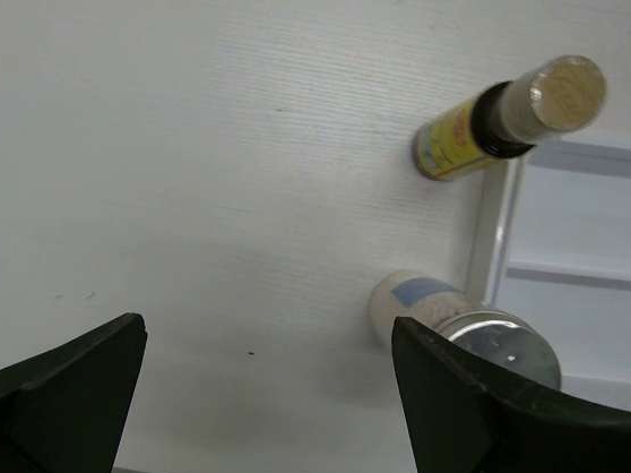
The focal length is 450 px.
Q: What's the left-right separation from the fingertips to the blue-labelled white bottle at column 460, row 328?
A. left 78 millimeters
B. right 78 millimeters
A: B
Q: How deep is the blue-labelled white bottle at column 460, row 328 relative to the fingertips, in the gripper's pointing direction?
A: 17 millimeters
